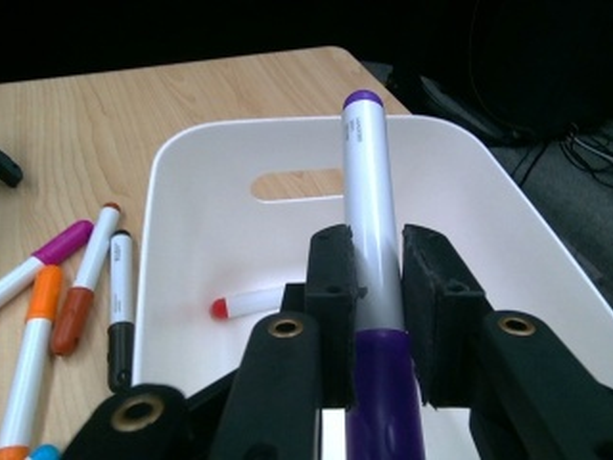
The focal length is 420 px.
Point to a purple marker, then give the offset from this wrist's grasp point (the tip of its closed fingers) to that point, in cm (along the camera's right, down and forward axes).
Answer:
(368, 192), offset (-0.1, -1.7, 0.3)

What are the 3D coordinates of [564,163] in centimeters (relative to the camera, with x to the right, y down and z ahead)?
(102.1, -26.2, 156.2)

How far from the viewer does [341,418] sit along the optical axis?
269mm

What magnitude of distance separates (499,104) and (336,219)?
143.1cm

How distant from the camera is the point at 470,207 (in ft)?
0.796

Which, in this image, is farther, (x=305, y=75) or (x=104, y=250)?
(x=305, y=75)

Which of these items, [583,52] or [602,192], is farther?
[602,192]

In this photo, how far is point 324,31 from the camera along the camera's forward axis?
1223mm

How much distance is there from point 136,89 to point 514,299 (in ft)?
1.521

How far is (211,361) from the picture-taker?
0.280 metres

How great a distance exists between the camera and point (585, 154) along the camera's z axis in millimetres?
1622

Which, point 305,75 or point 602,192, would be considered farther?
point 602,192

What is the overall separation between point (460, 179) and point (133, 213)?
0.275m

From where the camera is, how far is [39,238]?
1.150 ft

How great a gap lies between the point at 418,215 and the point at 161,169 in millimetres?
167

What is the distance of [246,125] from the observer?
220mm

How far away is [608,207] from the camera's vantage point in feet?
4.640

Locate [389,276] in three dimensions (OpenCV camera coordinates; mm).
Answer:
(19, 11, 95)
